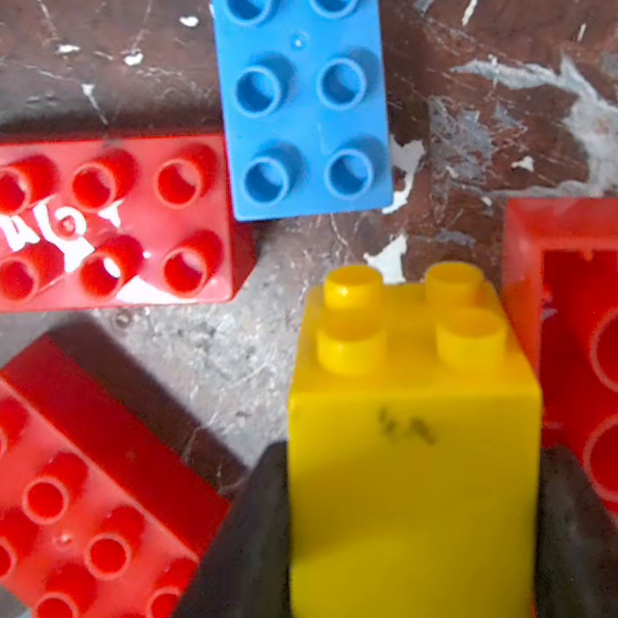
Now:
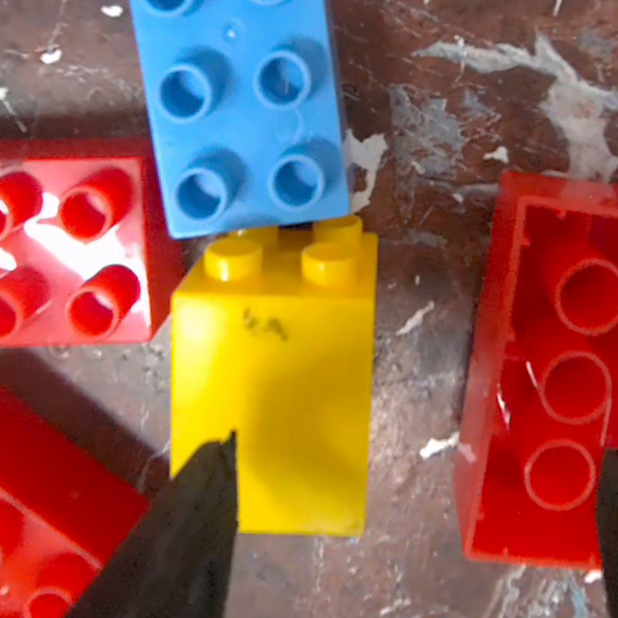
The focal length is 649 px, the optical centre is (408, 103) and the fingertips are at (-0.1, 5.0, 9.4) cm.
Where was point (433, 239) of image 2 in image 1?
[463, 238]
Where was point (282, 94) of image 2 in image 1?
[340, 96]
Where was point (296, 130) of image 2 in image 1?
[351, 128]
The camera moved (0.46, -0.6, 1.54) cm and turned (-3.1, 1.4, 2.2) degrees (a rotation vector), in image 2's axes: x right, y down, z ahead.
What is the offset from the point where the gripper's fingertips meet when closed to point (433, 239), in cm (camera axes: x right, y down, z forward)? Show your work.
Match in image 1: (463, 238)
Lens distortion: small
Corrected for the turn = (463, 238) rotated by (3.1, -1.4, -2.2) degrees = (451, 200)
Disparity in y = 200 - 239 = -39 px
Pixels from centre = 200 - 103 = 97 px
Depth = (focal length * move down - pixels from centre * move ahead) / disparity = (649 * (-0.6) - 97 * 1.54) / (-39) = (-389.4 - 149.38) / (-39) = -538.78 / (-39) = 13.8 cm
Right of the camera: about 0.5 cm
Down from the camera: about 2.7 cm
Offset = (right, down, depth) - fingertips = (0.5, 2.7, 13.8) - (-0.1, 5.0, 9.4) = (0.6, -2.3, 4.4) cm
Would closing now pinch that exact spot? no
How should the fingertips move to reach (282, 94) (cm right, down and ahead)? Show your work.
Match in image 1: (340, 96)
Lens distortion: small
Corrected for the turn = (340, 96) rotated by (3.1, -1.4, -2.2) degrees = (323, 64)
Disparity in x = 323 - 282 = 41 px
Pixels from centre = 323 - 408 = -85 px
Depth = (focal length * move right - pixels from centre * move ahead) / disparity = (649 * 0.46 - (-85) * 1.54) / 41 = (298.54 - (-130.9)) / 41 = 429.44 / 41 = 10.5 cm
Right of the camera = (x - centre x) * depth / focal length = (282 - 408) * 10.5 / 649 = -2.0 cm
Down from the camera = (y - centre y) * depth / focal length = (94 - 103) * 10.5 / 649 = -0.1 cm
Offset = (right, down, depth) - fingertips = (-2.0, -0.1, 10.5) - (-0.1, 5.0, 9.4) = (-1.9, -5.1, 1.1) cm
Would closing now pinch that exact spot? no
